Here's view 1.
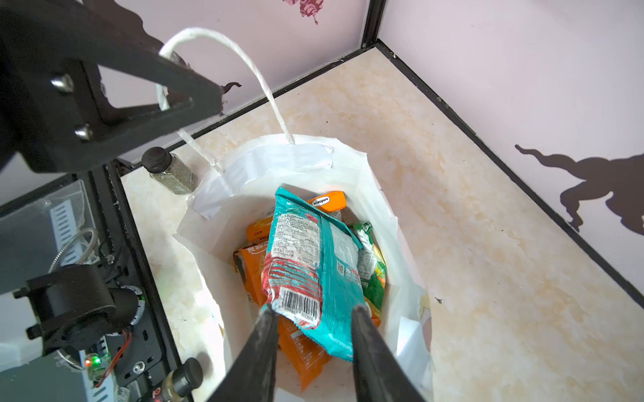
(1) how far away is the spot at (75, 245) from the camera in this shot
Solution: 42.5cm
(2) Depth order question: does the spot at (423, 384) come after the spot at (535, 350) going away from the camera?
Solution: No
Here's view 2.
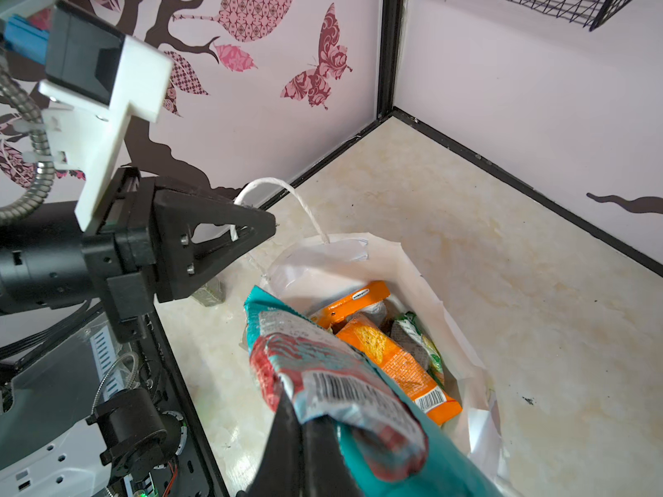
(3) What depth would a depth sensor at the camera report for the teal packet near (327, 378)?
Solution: 8.4cm
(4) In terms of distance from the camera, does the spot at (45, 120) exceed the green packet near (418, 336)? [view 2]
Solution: No
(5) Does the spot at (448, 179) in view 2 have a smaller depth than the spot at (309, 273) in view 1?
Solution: No
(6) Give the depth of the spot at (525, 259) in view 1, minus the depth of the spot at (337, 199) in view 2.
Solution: -19.9cm
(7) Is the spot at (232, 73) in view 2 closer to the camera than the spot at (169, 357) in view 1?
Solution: No
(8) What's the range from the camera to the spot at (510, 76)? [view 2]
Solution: 52.4cm
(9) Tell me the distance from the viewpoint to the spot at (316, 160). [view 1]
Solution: 23.7cm
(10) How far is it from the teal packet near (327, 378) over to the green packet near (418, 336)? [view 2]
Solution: 28.2cm
